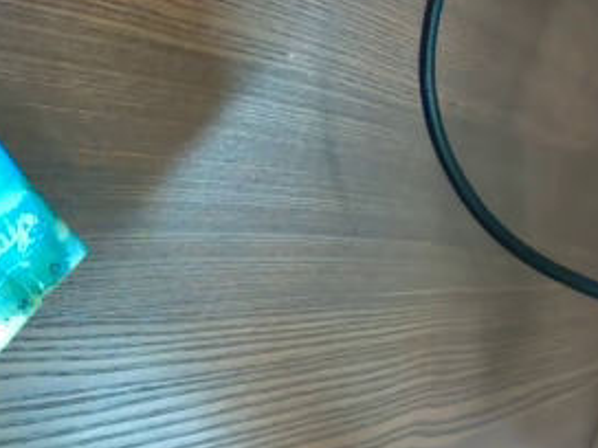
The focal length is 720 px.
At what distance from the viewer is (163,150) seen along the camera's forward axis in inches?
11.65

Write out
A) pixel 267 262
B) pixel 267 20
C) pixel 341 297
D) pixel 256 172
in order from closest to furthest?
1. pixel 267 20
2. pixel 256 172
3. pixel 267 262
4. pixel 341 297

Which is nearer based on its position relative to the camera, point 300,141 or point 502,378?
point 300,141

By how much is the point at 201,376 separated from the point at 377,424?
211 mm

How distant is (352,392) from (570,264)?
0.317 m

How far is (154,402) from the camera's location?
0.340 meters

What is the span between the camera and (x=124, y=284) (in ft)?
0.987

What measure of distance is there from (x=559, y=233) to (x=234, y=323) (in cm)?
39.4

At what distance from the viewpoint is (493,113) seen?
0.505m

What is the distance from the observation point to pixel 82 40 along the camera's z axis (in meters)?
0.250

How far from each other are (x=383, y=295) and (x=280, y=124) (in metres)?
0.170

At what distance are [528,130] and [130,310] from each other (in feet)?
1.160

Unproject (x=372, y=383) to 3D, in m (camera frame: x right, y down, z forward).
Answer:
(0.048, 0.110, 0.504)

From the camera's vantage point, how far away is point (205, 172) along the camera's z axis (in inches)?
12.52

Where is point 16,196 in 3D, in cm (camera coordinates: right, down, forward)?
(-8.8, -0.9, 21.3)

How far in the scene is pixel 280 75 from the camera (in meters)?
0.336

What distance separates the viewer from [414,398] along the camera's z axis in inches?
22.10

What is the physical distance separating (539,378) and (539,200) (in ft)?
0.782

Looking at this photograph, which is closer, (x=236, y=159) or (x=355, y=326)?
(x=236, y=159)

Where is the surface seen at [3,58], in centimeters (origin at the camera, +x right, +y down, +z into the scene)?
(-9.9, -5.6, 22.8)

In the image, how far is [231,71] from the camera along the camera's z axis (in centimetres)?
31.1

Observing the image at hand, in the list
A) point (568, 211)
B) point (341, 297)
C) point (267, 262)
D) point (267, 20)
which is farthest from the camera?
point (568, 211)
